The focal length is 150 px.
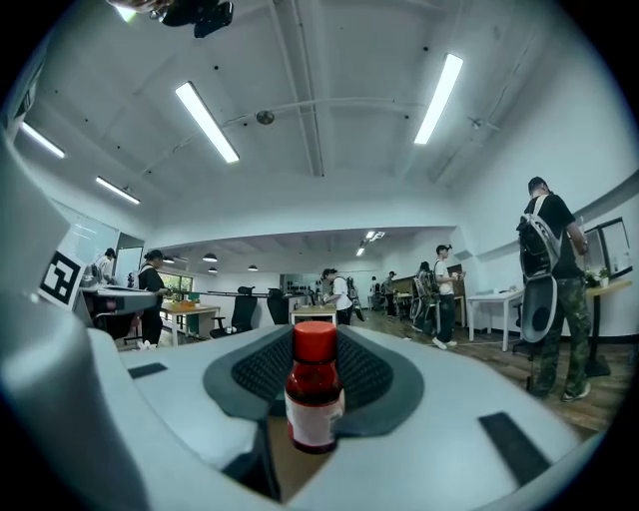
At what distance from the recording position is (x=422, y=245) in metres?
3.969

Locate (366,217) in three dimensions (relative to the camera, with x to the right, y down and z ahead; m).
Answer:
(0.878, -0.644, 2.605)

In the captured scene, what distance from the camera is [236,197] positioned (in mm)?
3007

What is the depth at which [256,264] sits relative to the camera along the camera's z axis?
216.98 inches

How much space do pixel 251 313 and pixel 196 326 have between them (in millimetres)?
1524

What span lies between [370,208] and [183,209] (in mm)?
4667

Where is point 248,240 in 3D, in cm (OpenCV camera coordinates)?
(-145.0, -26.5, 295.8)

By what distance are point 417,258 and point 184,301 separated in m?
5.933

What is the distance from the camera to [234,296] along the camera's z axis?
241.9 cm

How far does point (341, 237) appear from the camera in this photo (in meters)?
5.341

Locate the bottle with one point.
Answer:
[315, 400]

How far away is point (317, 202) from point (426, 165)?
2.377 meters

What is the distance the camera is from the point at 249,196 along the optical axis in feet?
9.750

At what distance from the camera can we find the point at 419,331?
9.364ft

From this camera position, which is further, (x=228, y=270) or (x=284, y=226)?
(x=228, y=270)

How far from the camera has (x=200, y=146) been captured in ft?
6.605

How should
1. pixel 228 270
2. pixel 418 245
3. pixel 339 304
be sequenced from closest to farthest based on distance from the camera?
pixel 339 304, pixel 418 245, pixel 228 270
